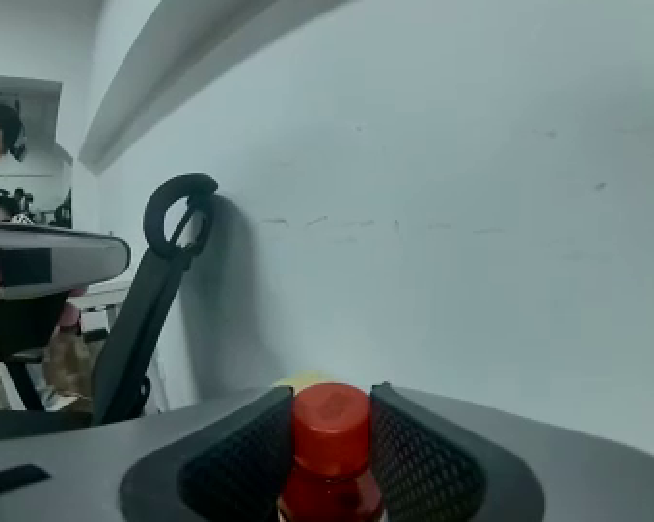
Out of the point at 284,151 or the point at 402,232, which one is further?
the point at 284,151

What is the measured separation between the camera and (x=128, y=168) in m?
1.172

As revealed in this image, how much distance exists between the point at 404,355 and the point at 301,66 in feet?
1.547

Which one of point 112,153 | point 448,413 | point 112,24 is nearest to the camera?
point 448,413

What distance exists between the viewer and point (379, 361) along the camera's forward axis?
1.296 feet

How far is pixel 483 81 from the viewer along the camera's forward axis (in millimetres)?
260

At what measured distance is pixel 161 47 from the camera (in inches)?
24.79

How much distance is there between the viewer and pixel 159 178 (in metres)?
0.882

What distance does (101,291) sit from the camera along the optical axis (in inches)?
35.75

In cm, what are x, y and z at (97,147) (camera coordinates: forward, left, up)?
(154.9, 151.3, 72.7)

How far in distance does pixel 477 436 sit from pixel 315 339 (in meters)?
0.420

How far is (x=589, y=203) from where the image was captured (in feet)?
0.703

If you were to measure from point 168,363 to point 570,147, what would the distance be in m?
1.267

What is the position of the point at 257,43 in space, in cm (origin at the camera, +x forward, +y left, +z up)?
(48.9, 14.2, 43.4)

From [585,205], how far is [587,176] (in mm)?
28

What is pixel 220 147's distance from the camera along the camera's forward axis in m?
0.602

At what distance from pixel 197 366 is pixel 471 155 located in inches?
34.95

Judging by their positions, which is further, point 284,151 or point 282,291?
point 282,291

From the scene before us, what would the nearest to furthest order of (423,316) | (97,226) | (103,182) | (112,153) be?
(423,316) < (112,153) < (103,182) < (97,226)

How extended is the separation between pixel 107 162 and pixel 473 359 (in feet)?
7.056

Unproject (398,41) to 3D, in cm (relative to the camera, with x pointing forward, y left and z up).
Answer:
(31.3, -9.2, 28.3)

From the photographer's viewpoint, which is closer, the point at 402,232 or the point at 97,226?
the point at 402,232

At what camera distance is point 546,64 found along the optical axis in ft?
0.700
